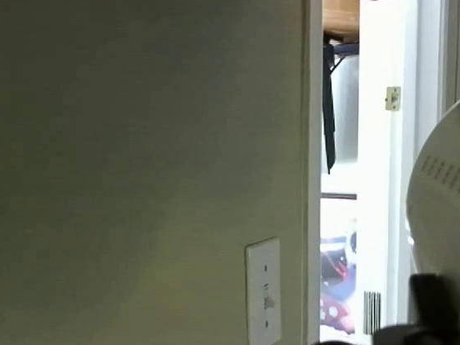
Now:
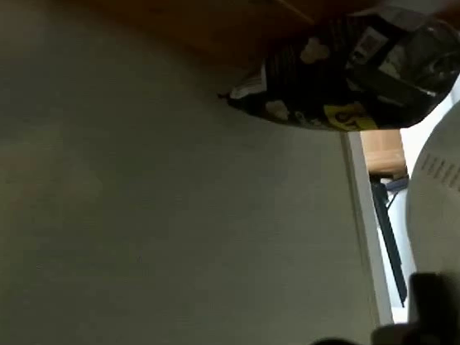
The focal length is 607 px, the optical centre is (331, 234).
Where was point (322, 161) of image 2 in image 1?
[277, 15]
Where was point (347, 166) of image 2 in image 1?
[304, 24]
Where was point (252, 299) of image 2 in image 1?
[190, 143]
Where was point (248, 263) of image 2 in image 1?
[191, 106]
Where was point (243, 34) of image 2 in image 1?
out of view
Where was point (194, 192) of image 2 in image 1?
[146, 22]
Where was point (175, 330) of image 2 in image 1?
[112, 160]
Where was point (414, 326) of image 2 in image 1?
on the gripper
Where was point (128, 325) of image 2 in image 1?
[66, 148]
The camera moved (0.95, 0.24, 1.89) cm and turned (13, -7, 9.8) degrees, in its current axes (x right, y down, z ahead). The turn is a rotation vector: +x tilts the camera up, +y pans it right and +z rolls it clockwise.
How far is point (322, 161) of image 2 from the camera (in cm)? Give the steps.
Same point in image 1: (277, 15)
Lens distortion: small
Corrected for the turn = (277, 15) rotated by (-13, 7, -9.8) degrees = (329, 167)
Parallax in x = 329 - 322 = 7 px, too small to triangulate
Estimated depth ≈ 63.3 cm
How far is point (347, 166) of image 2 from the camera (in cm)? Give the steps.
Same point in image 1: (304, 24)
Lens distortion: small
Corrected for the turn = (304, 24) rotated by (-13, 7, -9.8) degrees = (356, 170)
Parallax in x = 356 - 347 = 9 px, too small to triangulate
Estimated depth ≈ 67.3 cm
